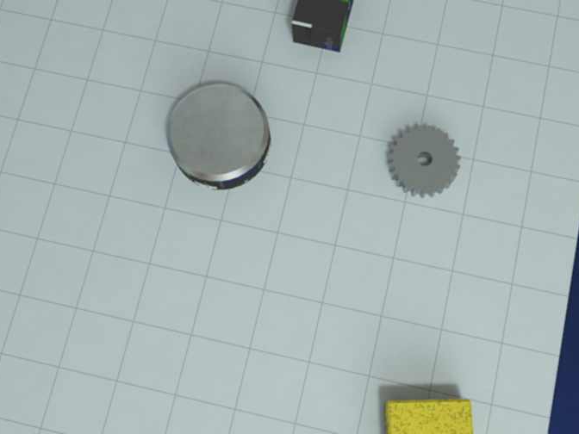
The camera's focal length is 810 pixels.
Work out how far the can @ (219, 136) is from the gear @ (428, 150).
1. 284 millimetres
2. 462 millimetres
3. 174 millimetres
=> 3. 174 millimetres
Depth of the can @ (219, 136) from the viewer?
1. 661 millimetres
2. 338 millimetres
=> 1. 661 millimetres
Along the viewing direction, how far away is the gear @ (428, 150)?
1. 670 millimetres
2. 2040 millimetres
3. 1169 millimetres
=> 1. 670 millimetres
